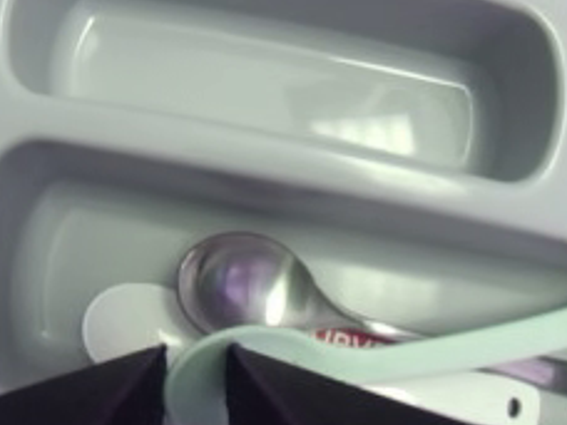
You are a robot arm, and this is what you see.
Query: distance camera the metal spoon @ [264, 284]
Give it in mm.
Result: 135
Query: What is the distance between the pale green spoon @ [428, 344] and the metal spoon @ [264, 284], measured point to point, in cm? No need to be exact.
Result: 5
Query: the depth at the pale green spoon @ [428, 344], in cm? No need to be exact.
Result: 14
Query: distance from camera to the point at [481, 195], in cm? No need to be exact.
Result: 12
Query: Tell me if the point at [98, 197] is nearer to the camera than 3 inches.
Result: No.
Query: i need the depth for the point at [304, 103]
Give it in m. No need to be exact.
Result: 0.14
